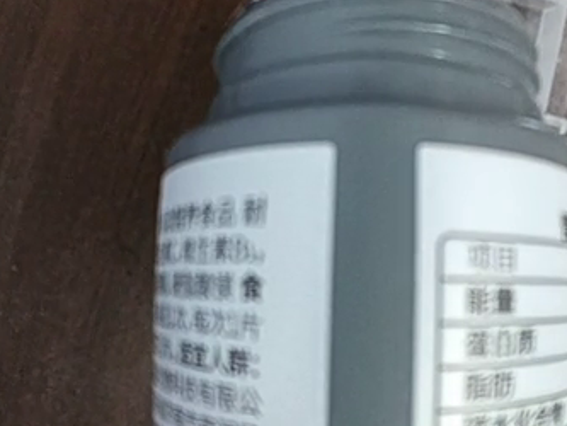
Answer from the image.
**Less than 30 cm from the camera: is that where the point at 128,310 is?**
yes

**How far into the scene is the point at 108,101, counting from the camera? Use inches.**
It's roughly 6.5 in from the lens.

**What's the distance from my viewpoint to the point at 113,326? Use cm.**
17.8 cm.

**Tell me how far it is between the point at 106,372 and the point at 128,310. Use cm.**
Roughly 2.5 cm in a straight line.

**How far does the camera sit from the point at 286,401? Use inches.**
The depth is 1.9 in.

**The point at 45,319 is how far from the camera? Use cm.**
18.1 cm, roughly.

